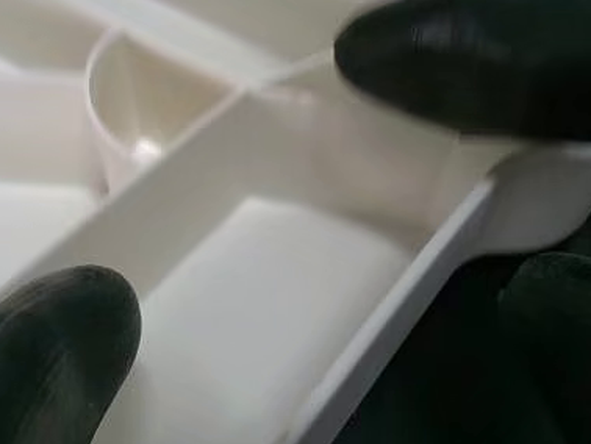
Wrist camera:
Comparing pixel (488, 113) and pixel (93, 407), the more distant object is pixel (488, 113).
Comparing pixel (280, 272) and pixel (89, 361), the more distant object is pixel (280, 272).
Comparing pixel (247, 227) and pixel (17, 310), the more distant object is pixel (247, 227).
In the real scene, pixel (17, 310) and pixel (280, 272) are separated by 88mm, point to point.
